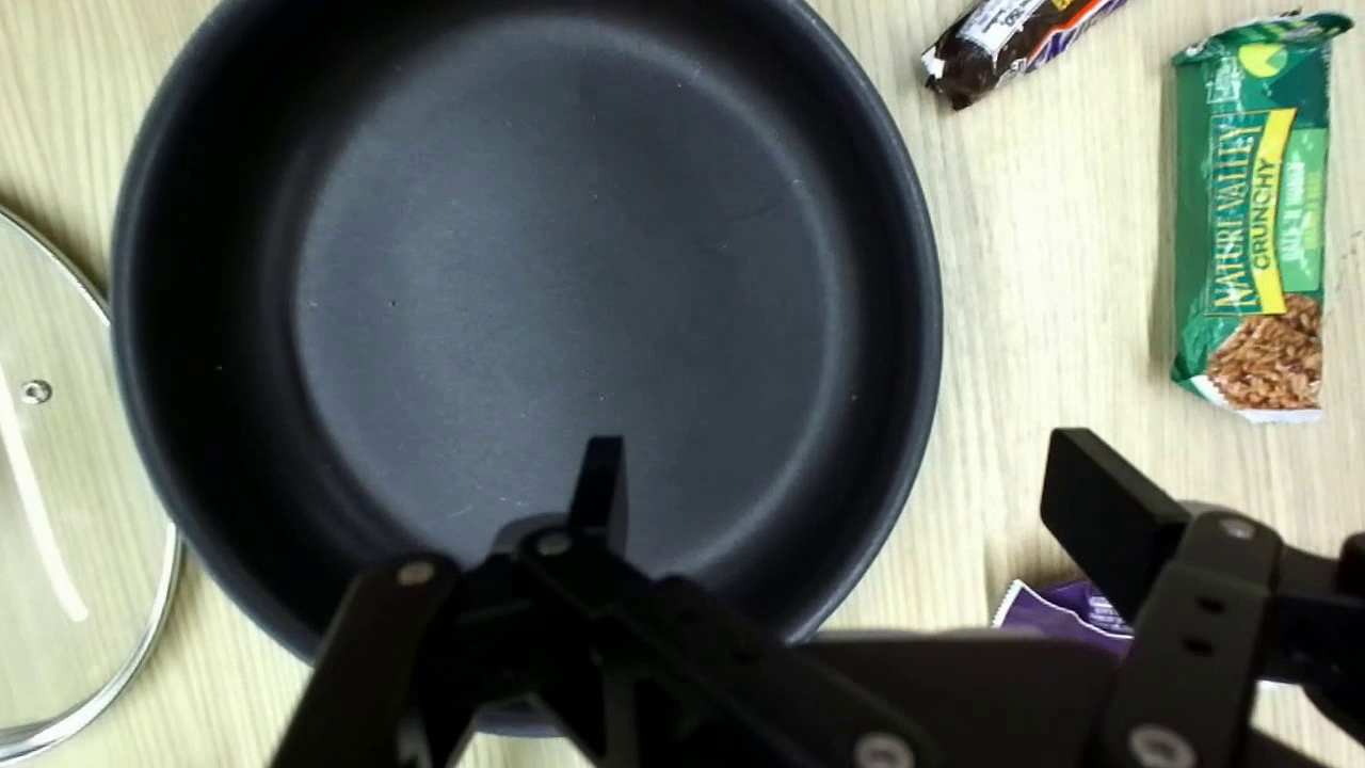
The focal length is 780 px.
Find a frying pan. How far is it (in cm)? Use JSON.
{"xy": [518, 225], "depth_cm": 30.7}
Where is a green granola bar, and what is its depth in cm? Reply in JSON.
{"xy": [1253, 73], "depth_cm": 25.2}
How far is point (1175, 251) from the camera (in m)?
0.280
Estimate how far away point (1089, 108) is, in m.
0.280
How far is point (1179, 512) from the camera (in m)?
0.120
